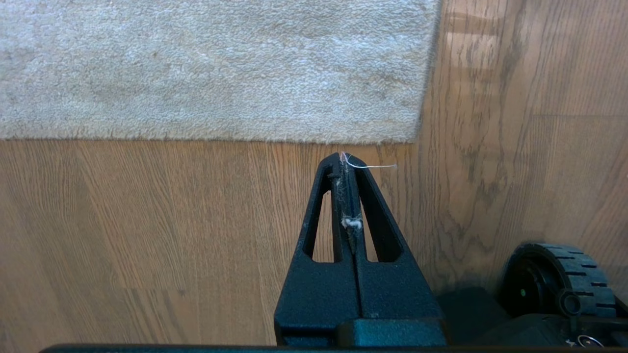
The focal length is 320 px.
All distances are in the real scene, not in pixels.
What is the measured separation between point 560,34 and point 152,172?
57.5 cm

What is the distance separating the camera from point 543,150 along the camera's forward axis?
0.436m

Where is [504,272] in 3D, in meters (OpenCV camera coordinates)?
(0.321, 0.150, 0.526)

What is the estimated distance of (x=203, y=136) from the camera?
0.439 metres

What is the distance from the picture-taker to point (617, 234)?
1.588 ft

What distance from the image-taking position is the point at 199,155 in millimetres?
462

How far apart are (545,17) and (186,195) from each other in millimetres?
533

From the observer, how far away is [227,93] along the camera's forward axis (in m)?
0.412

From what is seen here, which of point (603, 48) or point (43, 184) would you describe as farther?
point (43, 184)

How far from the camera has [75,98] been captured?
1.411 feet

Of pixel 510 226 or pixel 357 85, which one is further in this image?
pixel 510 226

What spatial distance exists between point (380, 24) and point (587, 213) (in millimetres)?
419

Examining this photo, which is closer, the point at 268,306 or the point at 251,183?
the point at 251,183

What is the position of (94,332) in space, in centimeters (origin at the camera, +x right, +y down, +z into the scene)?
(-44.3, 30.3, 64.0)

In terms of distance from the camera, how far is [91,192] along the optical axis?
0.508m

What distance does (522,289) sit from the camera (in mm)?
457

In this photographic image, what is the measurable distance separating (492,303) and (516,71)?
31.9 centimetres
